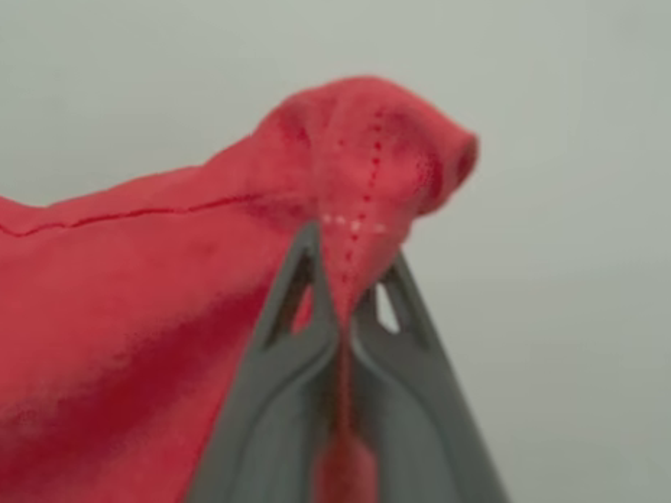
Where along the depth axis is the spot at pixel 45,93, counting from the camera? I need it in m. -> I'd say 0.618 m.
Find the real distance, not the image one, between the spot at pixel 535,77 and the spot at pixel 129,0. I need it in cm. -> Estimated: 32.7 cm.
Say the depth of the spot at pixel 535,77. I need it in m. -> 0.465 m from the camera.
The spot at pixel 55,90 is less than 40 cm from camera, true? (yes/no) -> No.
